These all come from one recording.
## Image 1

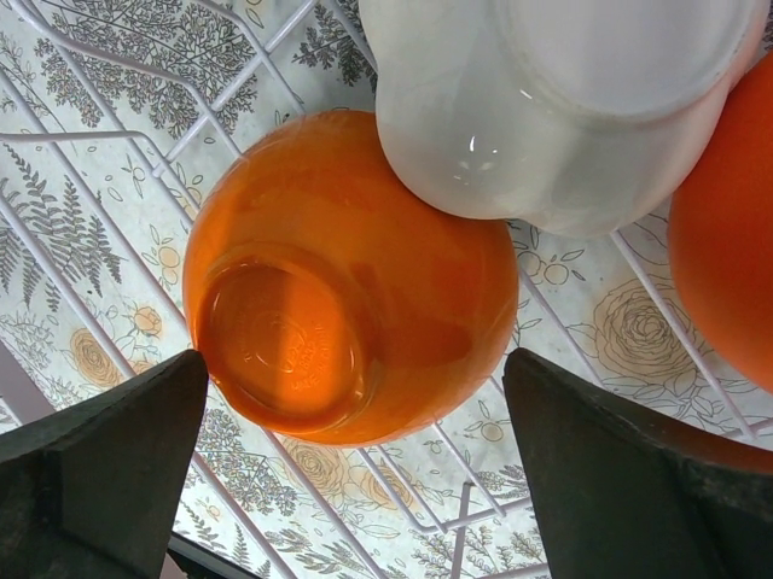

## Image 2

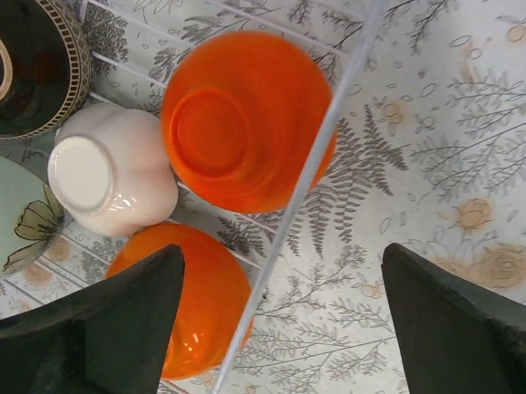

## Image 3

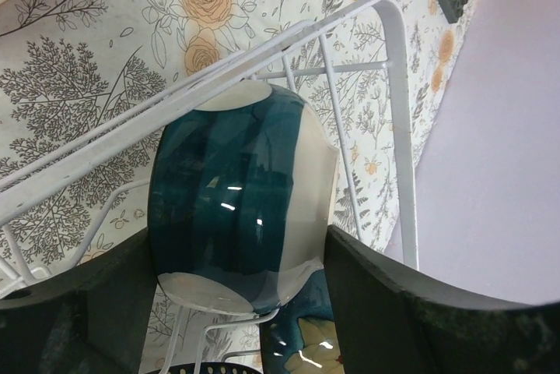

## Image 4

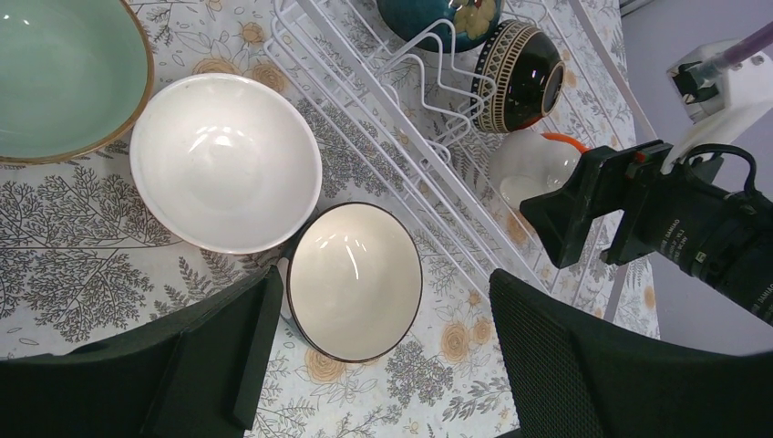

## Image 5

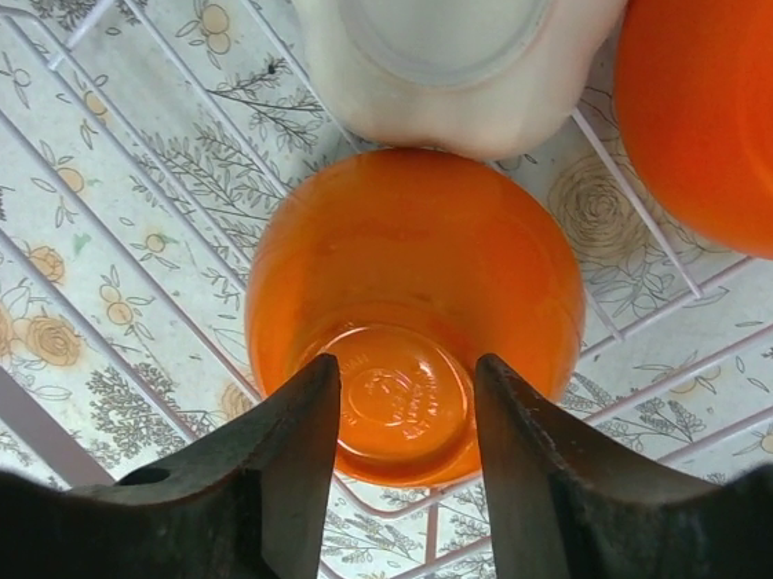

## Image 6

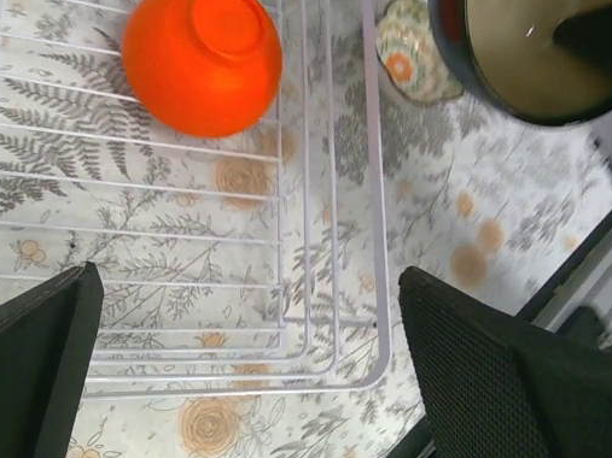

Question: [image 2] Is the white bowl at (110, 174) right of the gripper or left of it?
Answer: Left.

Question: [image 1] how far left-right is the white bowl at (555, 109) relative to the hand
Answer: Right by 1.7 inches.

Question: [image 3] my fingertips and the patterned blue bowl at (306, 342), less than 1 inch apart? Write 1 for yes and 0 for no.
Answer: 0

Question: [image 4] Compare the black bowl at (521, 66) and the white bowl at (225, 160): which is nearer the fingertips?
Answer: The white bowl.

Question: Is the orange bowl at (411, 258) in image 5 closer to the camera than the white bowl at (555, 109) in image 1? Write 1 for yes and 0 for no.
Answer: 0

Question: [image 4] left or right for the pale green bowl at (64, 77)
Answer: Left.

